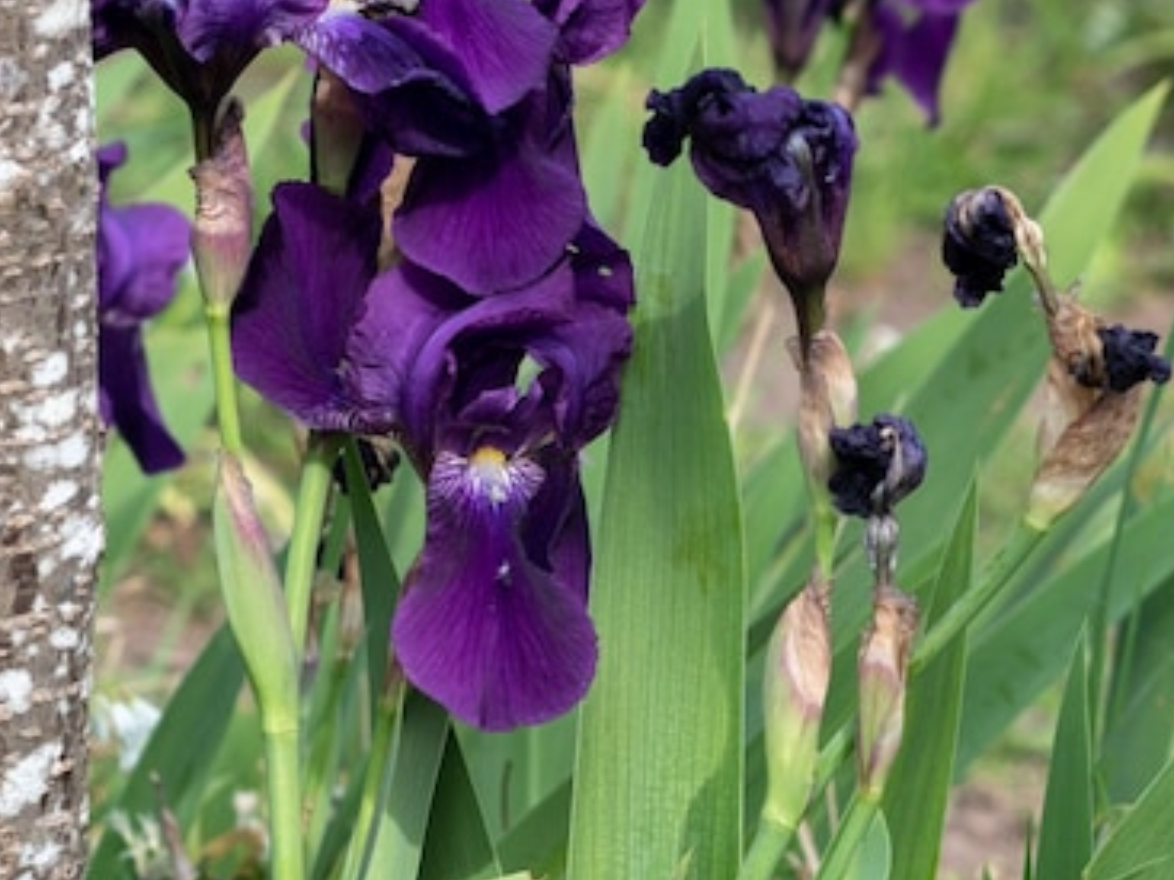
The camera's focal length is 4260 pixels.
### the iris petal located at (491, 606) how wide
4.3 cm

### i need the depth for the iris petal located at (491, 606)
100.1 cm

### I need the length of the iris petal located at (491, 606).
6.4 cm

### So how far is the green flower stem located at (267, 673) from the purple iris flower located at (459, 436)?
7.2 cm

